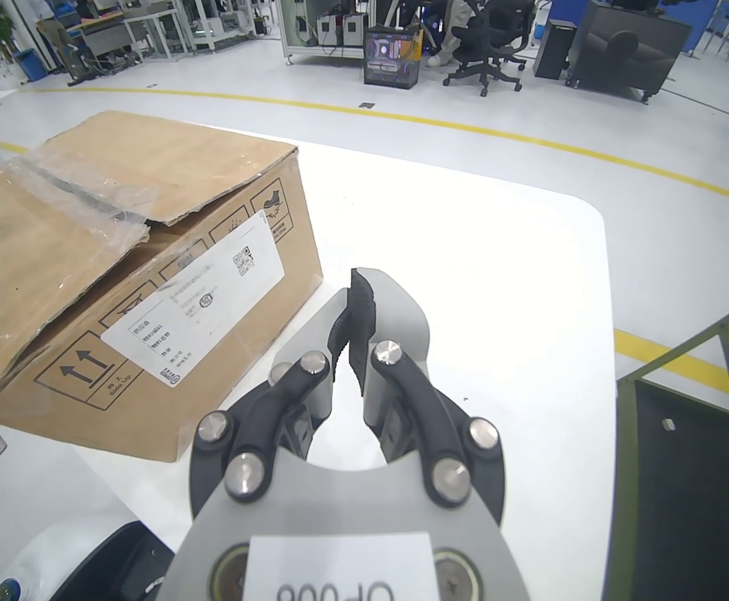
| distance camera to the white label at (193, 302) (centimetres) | 18.5 |
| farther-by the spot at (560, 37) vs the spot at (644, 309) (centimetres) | 138.0 |
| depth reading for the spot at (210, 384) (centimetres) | 23.2 |
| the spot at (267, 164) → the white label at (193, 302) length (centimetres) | 11.1 |
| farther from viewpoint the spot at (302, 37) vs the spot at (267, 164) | spot at (302, 37) |
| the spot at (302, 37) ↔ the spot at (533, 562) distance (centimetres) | 417.4 |
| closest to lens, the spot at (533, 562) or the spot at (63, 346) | spot at (63, 346) |
